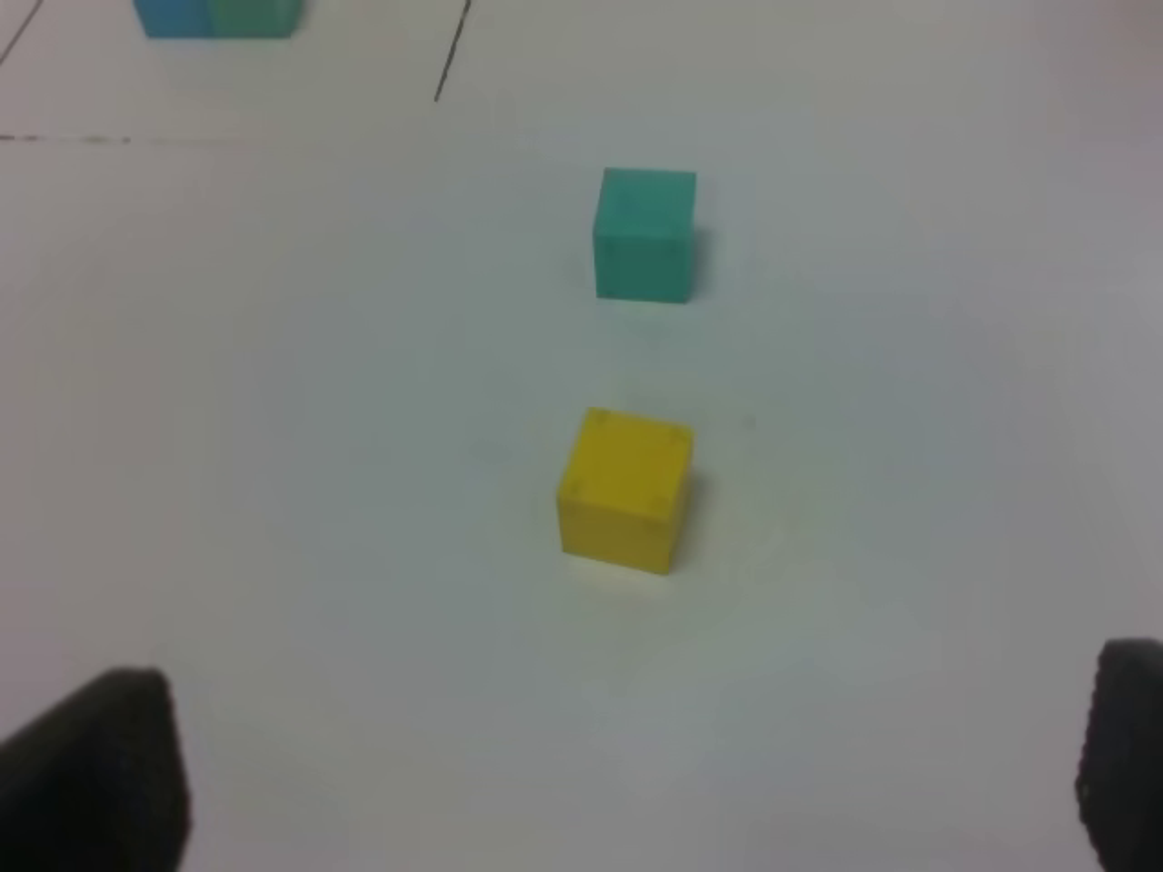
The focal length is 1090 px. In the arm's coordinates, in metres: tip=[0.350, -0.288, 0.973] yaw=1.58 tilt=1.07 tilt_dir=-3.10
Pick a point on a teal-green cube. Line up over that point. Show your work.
Teal-green cube: pixel (644, 226)
Spot straight below the gripper: below the picture
Gap right in the picture ≈ 0.012 m
Gap up in the picture ≈ 0.309 m
Picture right, in the arm's axes = (cos(yaw), sin(yaw)) = (cos(1.58), sin(1.58)) = (-0.009, 1.000)
Picture up, in the arm's axes = (-sin(yaw), cos(yaw)) = (-1.000, -0.009)
Move = gap right · picture right + gap up · picture up = 0.012 · (-0.009, 1.000) + 0.309 · (-1.000, -0.009) = (-0.309, 0.009) m
Target = tip + move = (0.350, -0.288) + (-0.309, 0.009) = (0.041, -0.279) m
Length of the move = √((-0.309)² + 0.009²) = 0.309 m
Lined up before the move (within 0.02 m)? 0.309 ≥ 0.02, so no
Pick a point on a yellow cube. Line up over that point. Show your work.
Yellow cube: pixel (627, 473)
Spot straight below the gripper: below the picture
Gap right in the picture ≈ 0.002 m
Gap up in the picture ≈ 0.181 m
Picture right, in the arm's axes = (cos(yaw), sin(yaw)) = (cos(1.58), sin(1.58)) = (-0.009, 1.000)
Picture up, in the arm's axes = (-sin(yaw), cos(yaw)) = (-1.000, -0.009)
Move = gap right · picture right + gap up · picture up = 0.002 · (-0.009, 1.000) + 0.181 · (-1.000, -0.009) = (-0.181, 0.000) m
Target = tip + move = (0.350, -0.288) + (-0.181, 0.000) = (0.169, -0.288) m
Length of the move = √((-0.181)² + 0.000²) = 0.181 m
Lined up before the move (within 0.02 m)? 0.181 ≥ 0.02, so no
